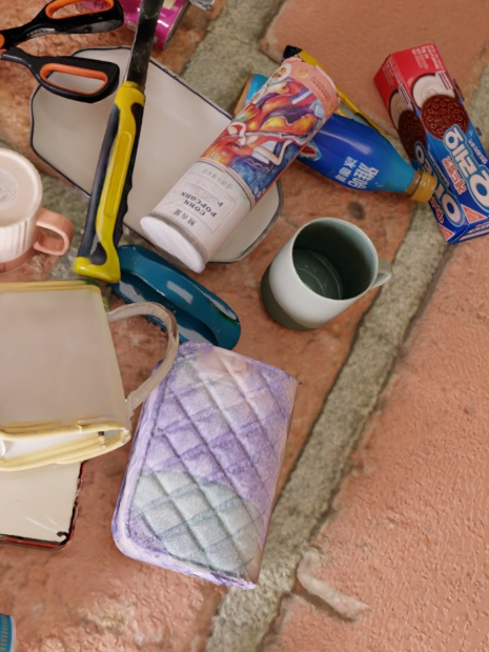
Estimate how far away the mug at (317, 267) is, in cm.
90.5
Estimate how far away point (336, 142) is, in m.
0.94
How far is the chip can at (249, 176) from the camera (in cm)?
88.3
